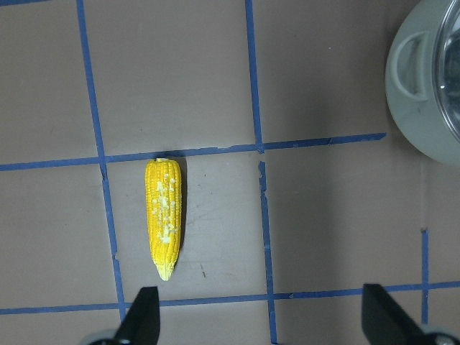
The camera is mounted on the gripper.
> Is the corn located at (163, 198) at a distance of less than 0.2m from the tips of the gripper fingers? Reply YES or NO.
NO.
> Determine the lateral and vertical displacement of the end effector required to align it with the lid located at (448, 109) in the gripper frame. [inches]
Go 8.3in right and 4.0in up.
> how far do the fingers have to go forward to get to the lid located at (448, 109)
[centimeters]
The lid located at (448, 109): 20.1cm.
